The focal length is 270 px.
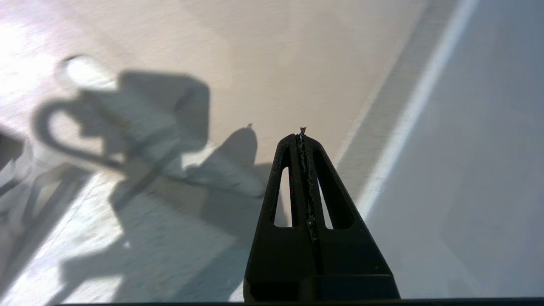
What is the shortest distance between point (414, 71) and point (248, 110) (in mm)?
169

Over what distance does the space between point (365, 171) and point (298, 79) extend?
96 mm

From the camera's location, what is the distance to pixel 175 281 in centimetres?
19.4

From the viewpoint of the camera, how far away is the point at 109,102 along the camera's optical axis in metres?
0.148

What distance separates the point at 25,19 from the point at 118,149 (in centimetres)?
7.1

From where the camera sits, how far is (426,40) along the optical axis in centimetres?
26.9

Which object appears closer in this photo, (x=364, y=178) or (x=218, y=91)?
(x=218, y=91)

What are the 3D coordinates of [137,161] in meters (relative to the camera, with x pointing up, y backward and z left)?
(-0.004, -0.162, 0.081)

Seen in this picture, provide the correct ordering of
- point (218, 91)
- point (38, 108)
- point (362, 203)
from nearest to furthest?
point (38, 108), point (218, 91), point (362, 203)

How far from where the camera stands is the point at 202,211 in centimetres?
19.3

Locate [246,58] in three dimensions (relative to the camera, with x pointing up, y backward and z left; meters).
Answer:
(0.064, -0.183, 0.018)

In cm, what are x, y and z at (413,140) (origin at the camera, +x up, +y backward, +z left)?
(1.2, -23.2, -11.8)

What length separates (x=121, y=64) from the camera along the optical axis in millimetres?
146

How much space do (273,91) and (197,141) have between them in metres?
0.065

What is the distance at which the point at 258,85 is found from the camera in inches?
7.57

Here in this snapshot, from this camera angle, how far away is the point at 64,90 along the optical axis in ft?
0.446

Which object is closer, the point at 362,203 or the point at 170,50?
the point at 170,50

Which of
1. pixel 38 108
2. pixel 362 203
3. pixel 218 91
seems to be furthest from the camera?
pixel 362 203

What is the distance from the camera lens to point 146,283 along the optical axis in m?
0.183

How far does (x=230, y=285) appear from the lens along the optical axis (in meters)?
0.220

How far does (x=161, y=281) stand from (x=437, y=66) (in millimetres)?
291

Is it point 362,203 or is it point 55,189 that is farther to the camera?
point 362,203

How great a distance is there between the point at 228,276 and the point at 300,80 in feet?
0.537
